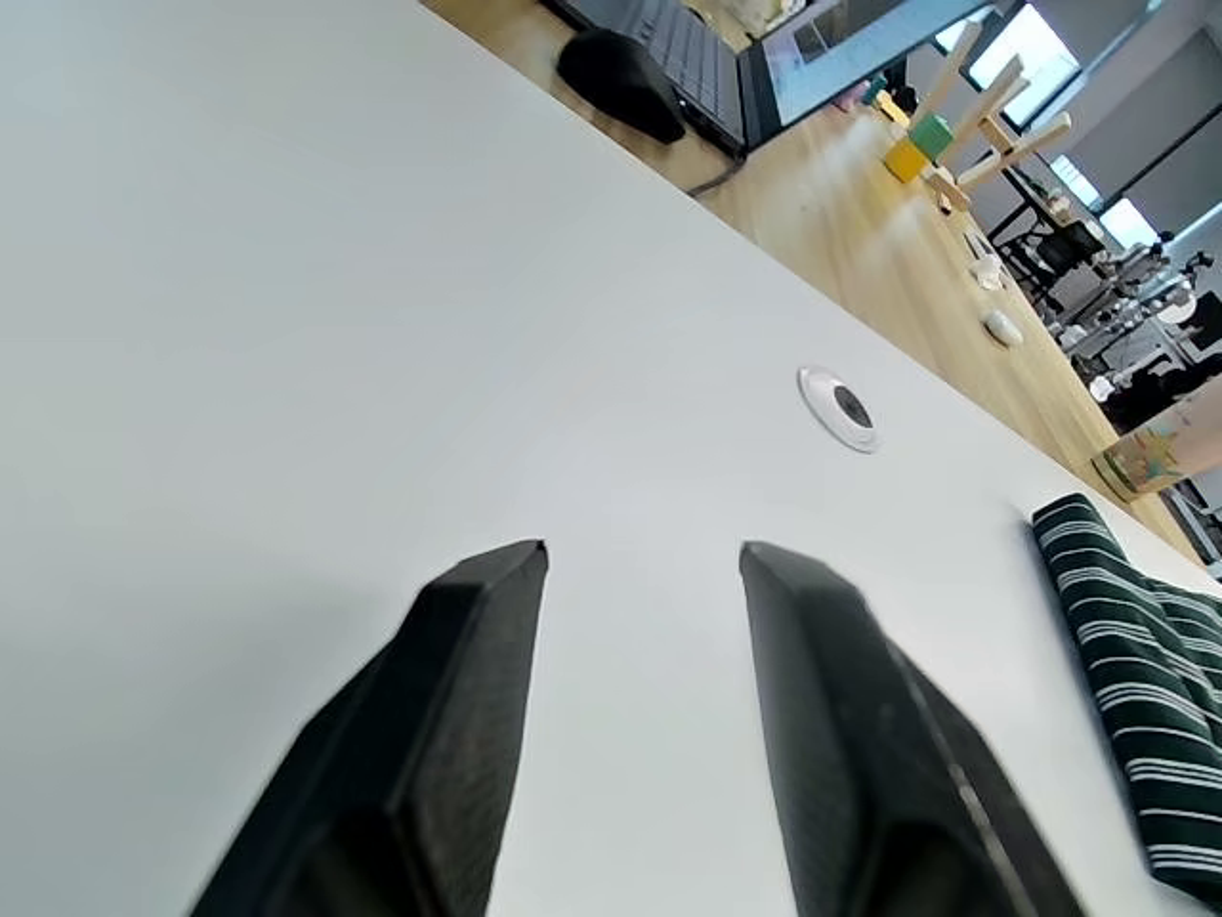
**From this vantage point, how far off is the mouse at (608, 67)?**
375 mm.

**Before the grasp: does the mouse at (608, 67) fit within a 30 mm grip aperture? Yes or no?**
No.

**What's the biggest dimension of the mouse at (608, 67)?**
85 mm.

